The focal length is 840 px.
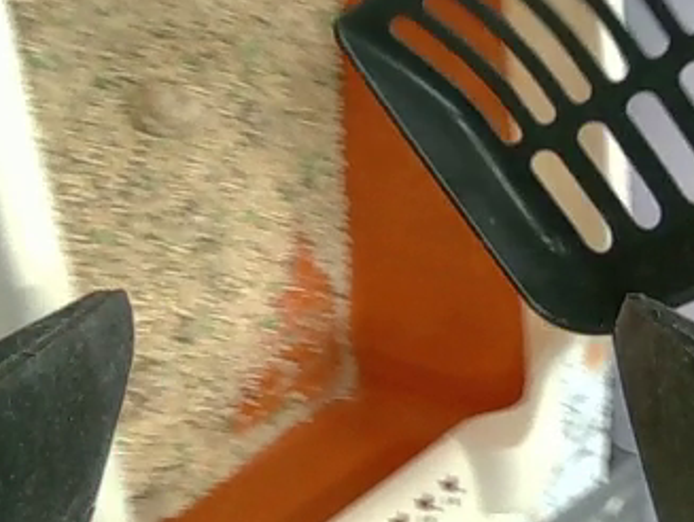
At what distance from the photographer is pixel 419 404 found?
0.435m

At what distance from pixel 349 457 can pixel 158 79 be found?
0.202 meters

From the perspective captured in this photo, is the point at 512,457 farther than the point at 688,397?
Yes

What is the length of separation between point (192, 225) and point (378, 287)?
0.386 ft

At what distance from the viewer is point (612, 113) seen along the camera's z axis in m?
0.208

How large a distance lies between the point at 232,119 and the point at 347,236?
0.333ft

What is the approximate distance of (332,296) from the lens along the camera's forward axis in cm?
44.1

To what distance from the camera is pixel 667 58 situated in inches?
7.62

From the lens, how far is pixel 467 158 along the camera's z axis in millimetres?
221

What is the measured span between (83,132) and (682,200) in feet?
0.717

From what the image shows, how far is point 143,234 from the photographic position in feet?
1.117

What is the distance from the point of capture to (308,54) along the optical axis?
0.386 meters

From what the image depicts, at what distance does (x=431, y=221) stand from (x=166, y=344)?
0.444ft

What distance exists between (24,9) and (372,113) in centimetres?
16.8

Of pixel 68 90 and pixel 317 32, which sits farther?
pixel 317 32

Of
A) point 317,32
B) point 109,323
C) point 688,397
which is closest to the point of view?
point 688,397

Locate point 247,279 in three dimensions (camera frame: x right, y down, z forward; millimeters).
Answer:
(-46, 8, 391)

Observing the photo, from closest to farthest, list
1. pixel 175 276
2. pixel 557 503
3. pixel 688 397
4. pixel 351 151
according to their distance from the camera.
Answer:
pixel 688 397, pixel 175 276, pixel 351 151, pixel 557 503

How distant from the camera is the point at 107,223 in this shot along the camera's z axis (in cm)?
33.0

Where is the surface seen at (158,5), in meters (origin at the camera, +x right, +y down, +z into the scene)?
(-0.076, -0.102, 0.331)

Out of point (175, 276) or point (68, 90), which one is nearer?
point (68, 90)

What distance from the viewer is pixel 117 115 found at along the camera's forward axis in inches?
12.93

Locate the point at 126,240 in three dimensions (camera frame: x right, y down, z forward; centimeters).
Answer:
(-8.8, -0.8, 33.7)
